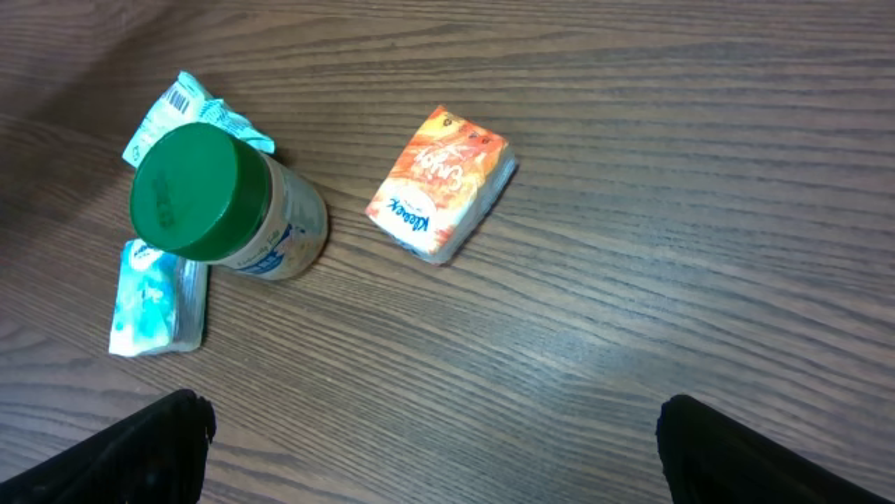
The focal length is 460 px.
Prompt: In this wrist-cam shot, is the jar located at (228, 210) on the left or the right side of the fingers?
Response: left

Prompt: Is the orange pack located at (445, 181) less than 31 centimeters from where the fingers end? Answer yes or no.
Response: yes

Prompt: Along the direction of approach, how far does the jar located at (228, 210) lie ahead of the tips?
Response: 12.4 centimeters

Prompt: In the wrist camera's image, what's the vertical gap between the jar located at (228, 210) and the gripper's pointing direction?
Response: up by 0.1 centimeters

